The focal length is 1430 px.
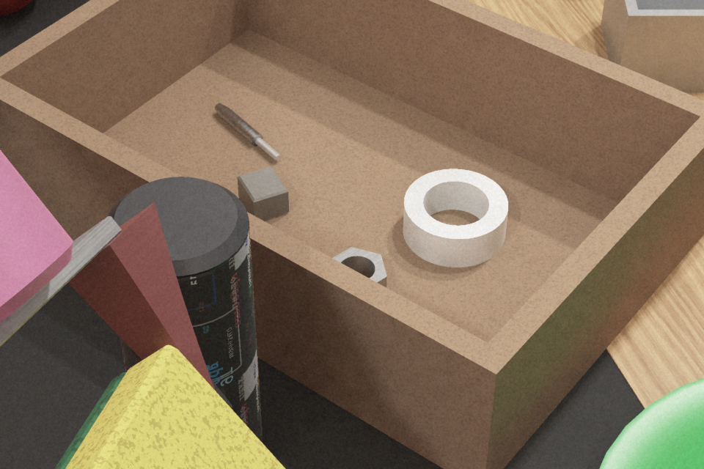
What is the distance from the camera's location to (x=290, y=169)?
2.423ft

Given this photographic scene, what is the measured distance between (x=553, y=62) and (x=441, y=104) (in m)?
0.084

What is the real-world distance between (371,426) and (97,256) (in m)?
0.240

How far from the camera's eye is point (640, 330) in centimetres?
66.2

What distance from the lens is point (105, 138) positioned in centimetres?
64.4

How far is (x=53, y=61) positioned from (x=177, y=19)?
3.55 inches

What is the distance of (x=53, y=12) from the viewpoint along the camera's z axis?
0.846 m

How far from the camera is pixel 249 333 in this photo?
55.0 cm

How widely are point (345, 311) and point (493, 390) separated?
0.072 m

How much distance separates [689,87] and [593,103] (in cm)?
11.9

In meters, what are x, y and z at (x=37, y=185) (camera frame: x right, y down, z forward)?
(-0.152, -0.024, 0.688)

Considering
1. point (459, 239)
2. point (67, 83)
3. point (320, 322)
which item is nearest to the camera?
point (320, 322)

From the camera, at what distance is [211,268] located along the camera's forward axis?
1.665 feet

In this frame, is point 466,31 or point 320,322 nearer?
point 320,322

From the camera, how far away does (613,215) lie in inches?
23.95

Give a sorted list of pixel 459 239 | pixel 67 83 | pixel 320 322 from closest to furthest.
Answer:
1. pixel 320 322
2. pixel 459 239
3. pixel 67 83

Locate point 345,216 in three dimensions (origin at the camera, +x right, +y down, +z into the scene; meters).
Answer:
(-0.003, -0.009, 0.713)

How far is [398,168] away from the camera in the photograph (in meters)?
0.740

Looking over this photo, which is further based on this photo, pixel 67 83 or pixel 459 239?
pixel 67 83

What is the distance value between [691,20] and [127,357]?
37.4 cm

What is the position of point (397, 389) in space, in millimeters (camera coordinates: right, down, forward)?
(19, 64, 592)

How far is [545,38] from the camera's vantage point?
70.1 centimetres
